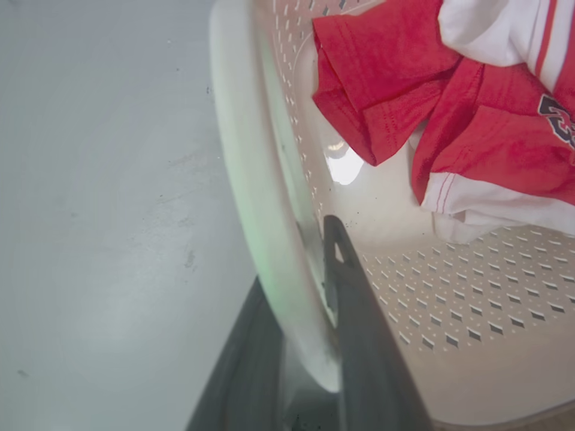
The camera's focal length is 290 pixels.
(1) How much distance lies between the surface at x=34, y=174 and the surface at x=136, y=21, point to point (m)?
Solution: 0.19
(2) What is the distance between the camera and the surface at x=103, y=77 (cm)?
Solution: 30
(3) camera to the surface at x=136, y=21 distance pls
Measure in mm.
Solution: 280
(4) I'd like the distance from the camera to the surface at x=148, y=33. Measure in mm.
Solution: 284
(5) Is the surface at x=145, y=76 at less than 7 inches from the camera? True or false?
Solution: False.
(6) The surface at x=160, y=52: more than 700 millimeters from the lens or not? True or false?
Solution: False.
